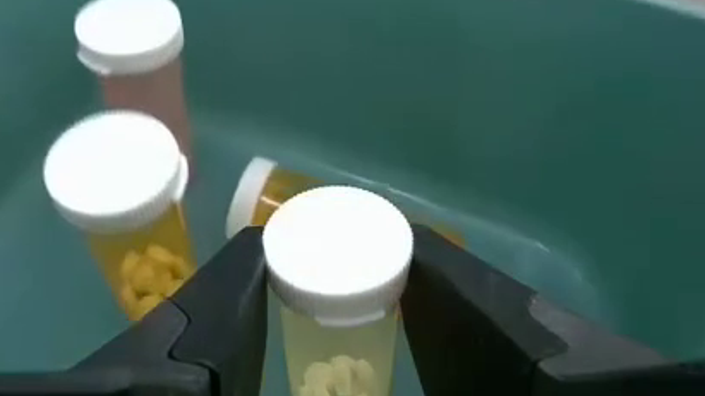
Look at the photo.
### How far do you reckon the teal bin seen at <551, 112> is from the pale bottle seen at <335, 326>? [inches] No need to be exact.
3 in.

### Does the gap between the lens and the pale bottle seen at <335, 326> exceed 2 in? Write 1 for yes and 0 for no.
1

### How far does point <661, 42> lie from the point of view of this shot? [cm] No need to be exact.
13 cm.

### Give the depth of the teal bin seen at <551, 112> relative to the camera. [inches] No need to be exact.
6 in.

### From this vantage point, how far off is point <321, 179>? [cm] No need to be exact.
18 cm.

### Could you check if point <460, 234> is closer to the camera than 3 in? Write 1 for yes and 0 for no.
0

